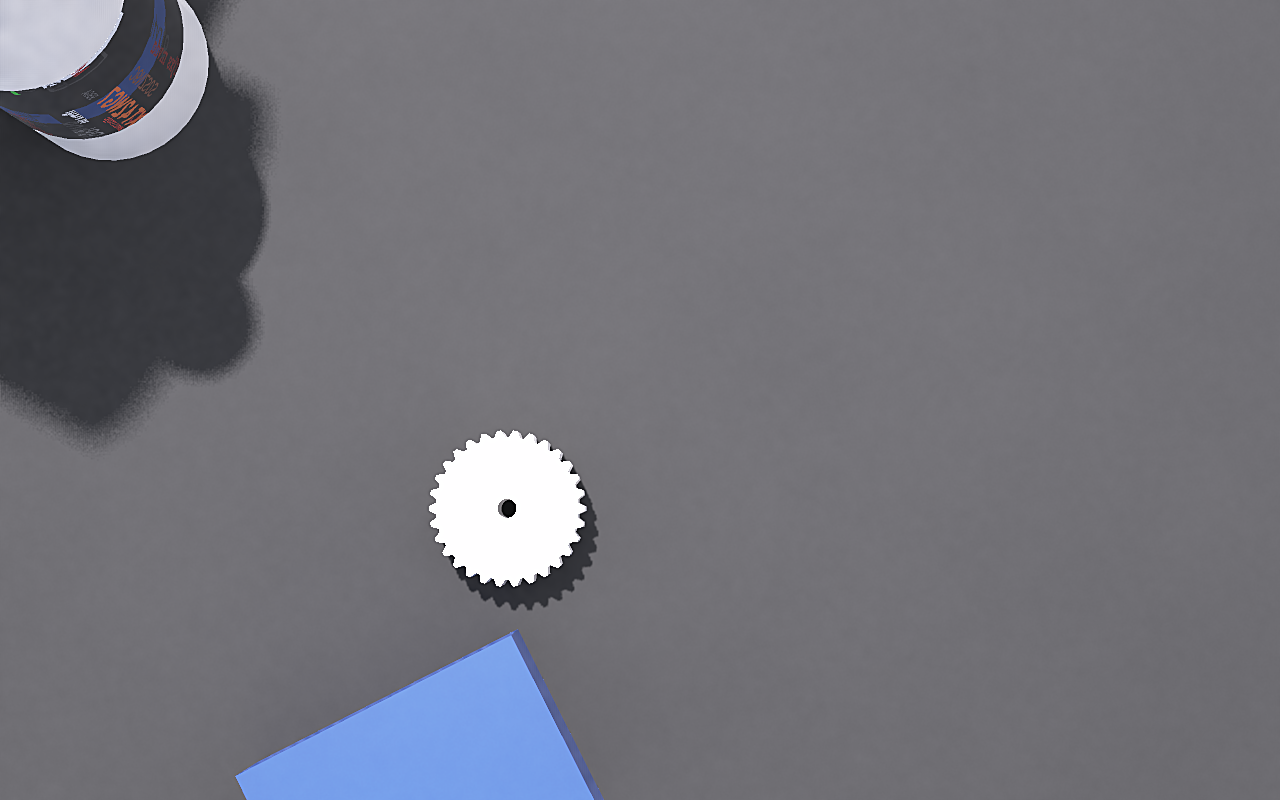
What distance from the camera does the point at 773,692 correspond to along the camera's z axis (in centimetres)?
70.6

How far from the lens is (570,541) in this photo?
0.69m

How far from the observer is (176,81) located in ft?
2.23

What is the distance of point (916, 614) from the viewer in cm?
70.8

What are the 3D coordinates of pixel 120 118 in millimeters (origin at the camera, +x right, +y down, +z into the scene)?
(-148, -80, 662)

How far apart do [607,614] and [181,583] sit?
130 mm

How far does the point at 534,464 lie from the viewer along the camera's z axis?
0.69 meters

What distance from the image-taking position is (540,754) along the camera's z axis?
0.67m

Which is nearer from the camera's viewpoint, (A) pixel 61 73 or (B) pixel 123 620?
(A) pixel 61 73

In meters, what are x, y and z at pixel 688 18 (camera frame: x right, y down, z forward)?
(0.015, -0.117, 0.717)

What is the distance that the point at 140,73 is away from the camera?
0.64 metres

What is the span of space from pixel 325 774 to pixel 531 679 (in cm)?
6.5

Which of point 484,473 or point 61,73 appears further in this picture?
point 484,473

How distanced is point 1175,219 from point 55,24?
0.34 meters

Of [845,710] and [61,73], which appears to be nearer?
[61,73]

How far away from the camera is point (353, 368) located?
2.333 feet

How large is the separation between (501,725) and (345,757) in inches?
1.79
